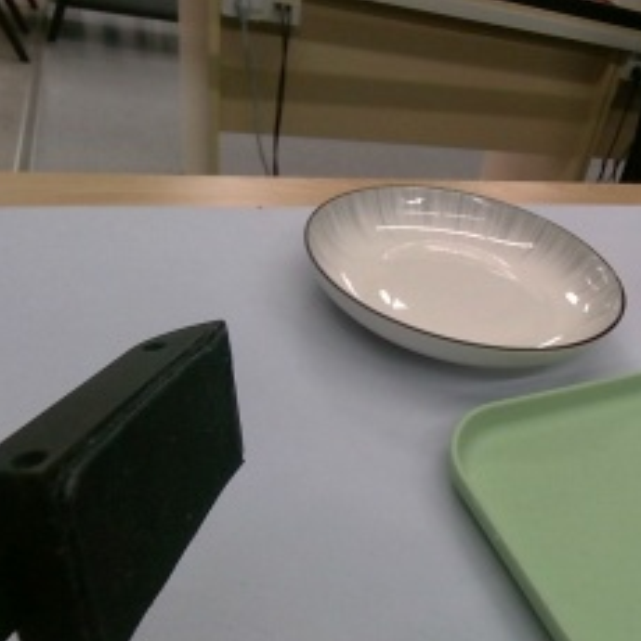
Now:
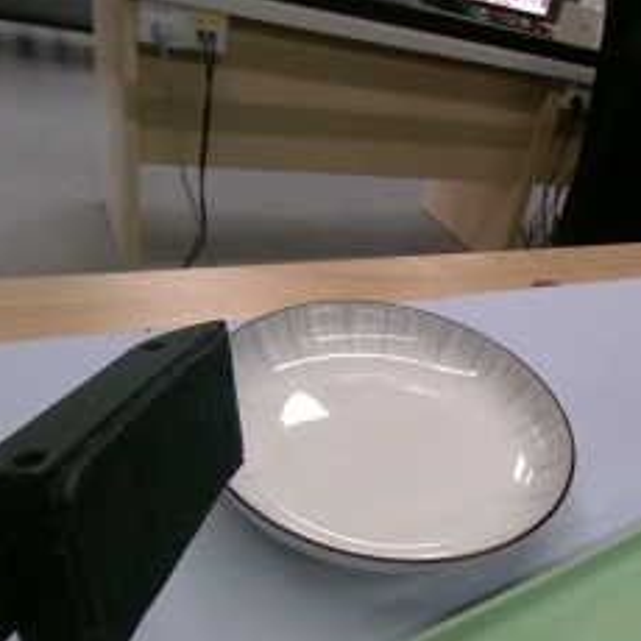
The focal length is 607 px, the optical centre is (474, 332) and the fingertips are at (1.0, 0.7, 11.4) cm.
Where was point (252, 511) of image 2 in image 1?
[348, 298]
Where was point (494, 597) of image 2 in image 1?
[548, 397]
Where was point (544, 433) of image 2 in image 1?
[599, 288]
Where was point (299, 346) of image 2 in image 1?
[385, 218]
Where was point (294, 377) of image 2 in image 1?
[381, 239]
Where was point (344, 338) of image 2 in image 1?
[423, 215]
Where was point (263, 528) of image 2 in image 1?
[354, 316]
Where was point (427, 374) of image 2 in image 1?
[496, 248]
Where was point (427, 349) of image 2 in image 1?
[496, 228]
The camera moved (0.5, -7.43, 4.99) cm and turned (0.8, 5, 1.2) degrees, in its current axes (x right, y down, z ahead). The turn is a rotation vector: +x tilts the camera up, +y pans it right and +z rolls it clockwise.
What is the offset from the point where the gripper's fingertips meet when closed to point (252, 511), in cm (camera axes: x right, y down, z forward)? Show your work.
Match in image 1: (348, 298)
Lens distortion: small
Corrected for the turn = (348, 298) rotated by (-0.8, -5, -1.2) degrees = (291, 309)
Disparity in y = 309 - 511 = -202 px
Pixels from centre = 309 - 332 = -23 px
Depth = (focal length * move down - pixels from centre * move ahead) / disparity = (607 * (-7.43) - (-23) * 4.99) / (-202) = (-4510.01 - (-114.77)) / (-202) = -4395.24 / (-202) = 21.8 cm
Right of the camera = (x - centre x) * depth / focal length = (252 - 474) * 21.8 / 607 = -8.0 cm
Down from the camera = (y - centre y) * depth / focal length = (511 - 332) * 21.8 / 607 = 6.4 cm
Offset = (right, down, depth) - fingertips = (-8.0, 6.4, 21.8) - (1.0, 0.7, 11.4) = (-9.0, 5.7, 10.4) cm
Between the fingers? no
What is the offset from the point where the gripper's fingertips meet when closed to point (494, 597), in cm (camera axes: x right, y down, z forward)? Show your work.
Match in image 1: (548, 397)
Lens distortion: small
Corrected for the turn = (548, 397) rotated by (-0.8, -5, -1.2) degrees = (496, 404)
Disparity in y = 404 - 597 = -193 px
Pixels from centre = 404 - 332 = 72 px
Depth = (focal length * move down - pixels from centre * move ahead) / disparity = (607 * (-7.43) - 72 * 4.99) / (-193) = (-4510.01 - 359.28) / (-193) = -4869.29 / (-193) = 25.2 cm
Right of the camera = (x - centre x) * depth / focal length = (494 - 474) * 25.2 / 607 = 0.8 cm
Down from the camera = (y - centre y) * depth / focal length = (597 - 332) * 25.2 / 607 = 11.0 cm
Offset = (right, down, depth) - fingertips = (0.8, 11.0, 25.2) - (1.0, 0.7, 11.4) = (-0.2, 10.3, 13.8) cm
Between the fingers? no
